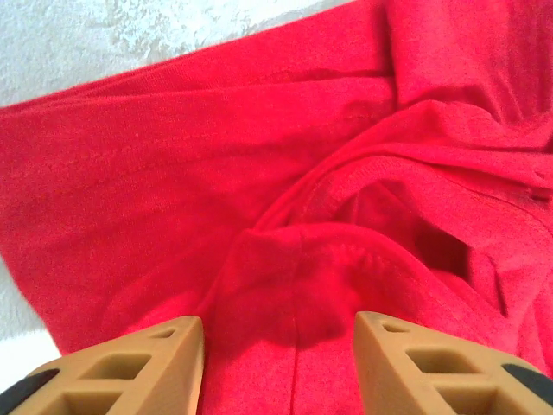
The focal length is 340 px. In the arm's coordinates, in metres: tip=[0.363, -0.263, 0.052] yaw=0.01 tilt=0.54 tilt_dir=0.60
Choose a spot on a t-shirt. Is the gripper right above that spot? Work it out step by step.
T-shirt: at (302, 259)
Going straight down, the gripper lands at: (268, 320)
Offset right in the image ~ 0.011 m
Offset up in the image ~ 0.016 m
Image right, in the arm's axes = (cos(yaw), sin(yaw)) = (cos(0.01), sin(0.01)) = (1.000, 0.010)
Image up, in the arm's axes = (-sin(yaw), cos(yaw)) = (-0.010, 1.000)
Move = offset right * image right + offset up * image up = 0.011 * (1.000, 0.010) + 0.016 * (-0.010, 1.000) = (0.011, 0.016) m
Goal = tip + move = (0.363, -0.263) + (0.011, 0.016) = (0.374, -0.247) m
Distance to move = sqrt(0.011**2 + 0.016**2) = 0.019 m
Lined up (within 0.02 m)? 0.019 < 0.02, so yes
